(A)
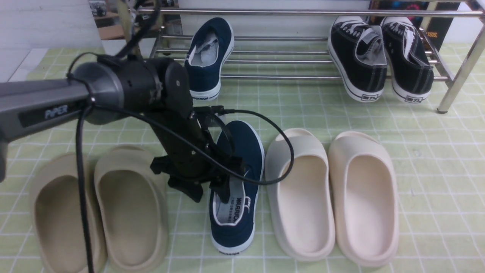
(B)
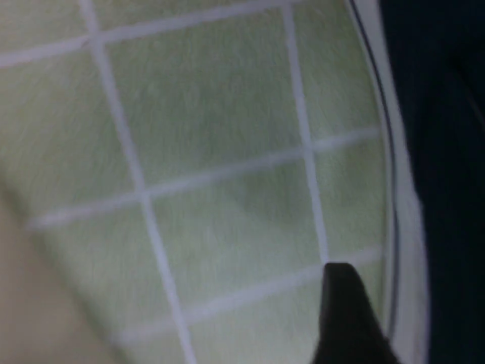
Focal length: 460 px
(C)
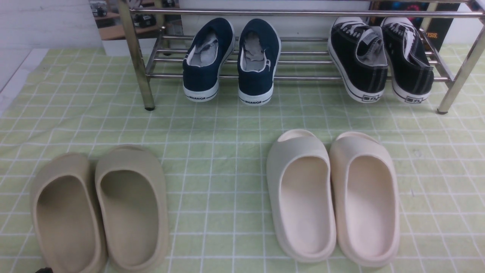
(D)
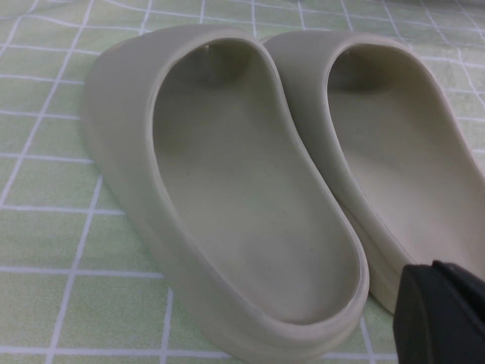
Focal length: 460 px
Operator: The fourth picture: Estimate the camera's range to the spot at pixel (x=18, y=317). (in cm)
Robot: 20.7
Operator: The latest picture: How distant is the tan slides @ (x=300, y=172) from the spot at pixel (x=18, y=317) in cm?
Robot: 15.2
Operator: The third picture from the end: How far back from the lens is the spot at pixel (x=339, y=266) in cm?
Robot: 10.9
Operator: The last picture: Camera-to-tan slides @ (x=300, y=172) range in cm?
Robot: 24.5
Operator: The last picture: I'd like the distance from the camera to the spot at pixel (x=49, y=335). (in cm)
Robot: 20.3
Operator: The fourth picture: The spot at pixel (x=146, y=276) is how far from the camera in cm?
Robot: 22.9
